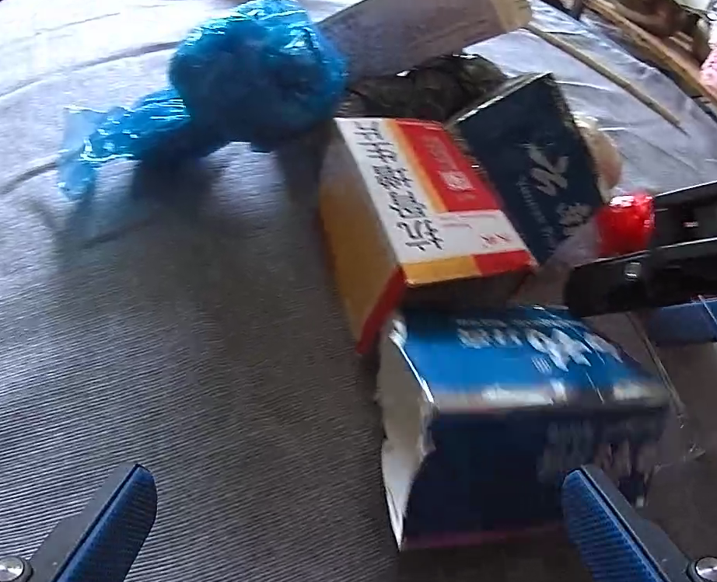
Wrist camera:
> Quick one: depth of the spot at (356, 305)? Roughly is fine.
170 millimeters.
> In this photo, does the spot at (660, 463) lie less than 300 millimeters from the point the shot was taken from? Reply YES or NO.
YES.
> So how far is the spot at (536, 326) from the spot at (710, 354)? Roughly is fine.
146 millimeters.
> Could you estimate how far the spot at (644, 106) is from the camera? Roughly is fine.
400 millimeters.
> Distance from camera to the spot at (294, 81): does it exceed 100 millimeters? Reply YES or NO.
YES.
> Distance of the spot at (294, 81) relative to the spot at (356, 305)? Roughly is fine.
90 millimeters.
